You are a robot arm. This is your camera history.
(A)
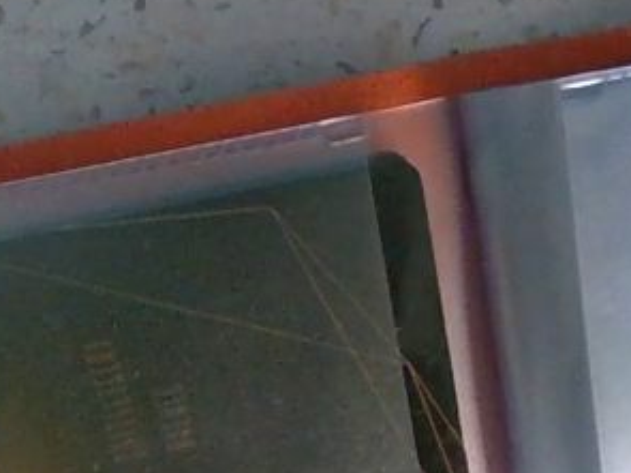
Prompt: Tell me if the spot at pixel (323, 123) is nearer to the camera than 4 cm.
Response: Nope.

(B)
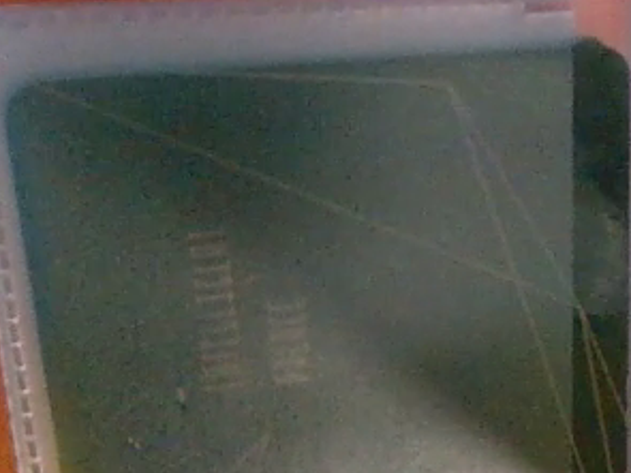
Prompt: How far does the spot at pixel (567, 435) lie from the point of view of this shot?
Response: Roughly 8.2 cm.

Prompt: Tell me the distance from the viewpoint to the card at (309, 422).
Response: Roughly 8.0 cm.

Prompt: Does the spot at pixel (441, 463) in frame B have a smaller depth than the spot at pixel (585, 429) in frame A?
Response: Yep.

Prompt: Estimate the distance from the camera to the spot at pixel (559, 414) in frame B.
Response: Roughly 8.2 cm.

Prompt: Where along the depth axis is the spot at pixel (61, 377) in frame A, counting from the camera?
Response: Roughly 9.4 cm.

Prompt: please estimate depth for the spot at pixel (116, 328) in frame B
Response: Roughly 8.0 cm.

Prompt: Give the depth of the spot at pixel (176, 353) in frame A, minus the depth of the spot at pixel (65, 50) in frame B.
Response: 2.1 cm.

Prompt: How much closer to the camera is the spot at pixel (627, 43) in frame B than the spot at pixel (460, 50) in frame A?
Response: 2.4 cm.

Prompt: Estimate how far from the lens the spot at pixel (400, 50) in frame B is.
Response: Roughly 7.8 cm.

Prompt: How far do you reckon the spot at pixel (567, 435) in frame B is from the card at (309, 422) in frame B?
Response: Roughly 2.6 cm.

